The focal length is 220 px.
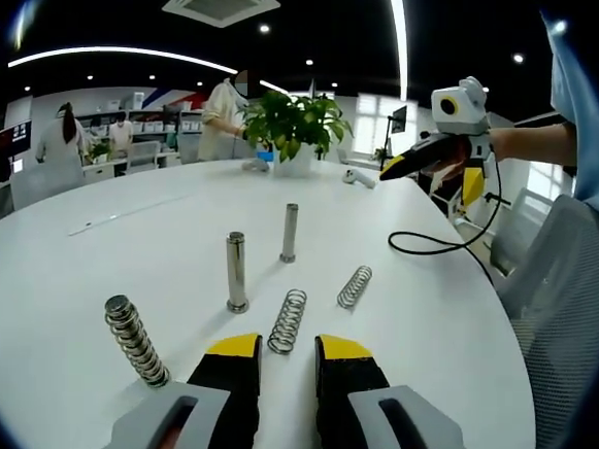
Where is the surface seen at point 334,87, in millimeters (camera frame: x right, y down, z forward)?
(948, -3654, 4899)

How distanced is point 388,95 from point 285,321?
5.92m

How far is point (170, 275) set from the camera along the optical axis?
0.17m

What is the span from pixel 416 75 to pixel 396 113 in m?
1.98

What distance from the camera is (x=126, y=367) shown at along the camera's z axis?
0.08 m

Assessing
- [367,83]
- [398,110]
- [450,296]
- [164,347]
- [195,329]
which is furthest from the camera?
[367,83]

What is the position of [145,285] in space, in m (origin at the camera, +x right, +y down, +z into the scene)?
(-0.133, 0.052, 0.149)

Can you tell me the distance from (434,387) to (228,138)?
1519 millimetres

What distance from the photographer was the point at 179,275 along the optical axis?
17.3 cm

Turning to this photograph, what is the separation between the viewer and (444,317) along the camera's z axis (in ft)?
0.49

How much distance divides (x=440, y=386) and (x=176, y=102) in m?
6.62

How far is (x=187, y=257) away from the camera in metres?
0.20

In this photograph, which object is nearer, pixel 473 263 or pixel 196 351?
pixel 196 351

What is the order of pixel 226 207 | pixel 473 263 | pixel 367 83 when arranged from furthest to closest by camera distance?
1. pixel 367 83
2. pixel 226 207
3. pixel 473 263

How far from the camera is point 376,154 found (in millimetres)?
3827

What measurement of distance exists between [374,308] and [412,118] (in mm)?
5700

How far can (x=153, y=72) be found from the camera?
3.42m

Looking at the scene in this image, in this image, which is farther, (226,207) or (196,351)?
(226,207)

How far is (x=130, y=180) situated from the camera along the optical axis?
24.04 inches

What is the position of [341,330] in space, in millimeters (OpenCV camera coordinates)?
(30, 73, 138)

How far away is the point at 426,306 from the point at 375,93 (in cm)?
588.4

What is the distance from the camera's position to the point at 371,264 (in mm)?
232

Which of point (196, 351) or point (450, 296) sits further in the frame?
point (450, 296)
